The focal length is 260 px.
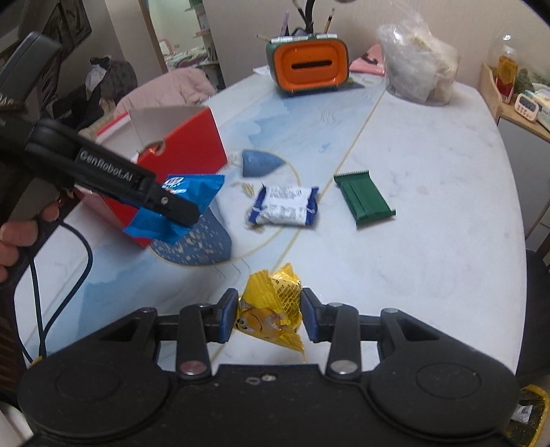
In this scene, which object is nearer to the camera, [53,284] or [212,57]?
[53,284]

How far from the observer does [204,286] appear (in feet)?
0.899

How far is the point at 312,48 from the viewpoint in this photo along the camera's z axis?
0.471 meters

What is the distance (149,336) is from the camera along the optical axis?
0.073 metres

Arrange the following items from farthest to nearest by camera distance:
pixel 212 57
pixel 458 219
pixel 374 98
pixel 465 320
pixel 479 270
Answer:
pixel 212 57, pixel 374 98, pixel 458 219, pixel 479 270, pixel 465 320

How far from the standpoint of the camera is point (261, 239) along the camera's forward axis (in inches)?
11.91

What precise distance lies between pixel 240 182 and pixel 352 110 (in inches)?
11.98

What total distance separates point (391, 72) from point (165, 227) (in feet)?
2.033

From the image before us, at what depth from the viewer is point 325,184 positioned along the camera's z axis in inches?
13.55

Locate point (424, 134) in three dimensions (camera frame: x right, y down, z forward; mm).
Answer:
(288, -186, 391)

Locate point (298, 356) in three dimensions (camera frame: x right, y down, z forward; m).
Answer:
(0.025, 0.109, 0.211)

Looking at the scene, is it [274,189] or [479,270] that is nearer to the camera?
[479,270]

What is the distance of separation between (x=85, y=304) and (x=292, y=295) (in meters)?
0.314

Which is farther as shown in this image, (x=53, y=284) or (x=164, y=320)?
(x=53, y=284)

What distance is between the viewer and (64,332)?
0.839ft

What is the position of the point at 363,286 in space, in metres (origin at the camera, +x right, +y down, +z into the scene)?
(0.094, 0.052, 0.242)

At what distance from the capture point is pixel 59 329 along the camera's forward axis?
0.852 ft

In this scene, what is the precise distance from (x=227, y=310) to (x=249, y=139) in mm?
413

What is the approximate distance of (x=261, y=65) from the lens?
1.042 metres

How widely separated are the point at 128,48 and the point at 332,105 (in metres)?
1.943

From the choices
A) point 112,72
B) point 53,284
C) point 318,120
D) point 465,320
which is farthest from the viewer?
point 112,72

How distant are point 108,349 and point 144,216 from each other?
0.500 ft

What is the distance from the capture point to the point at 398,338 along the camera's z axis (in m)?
0.069
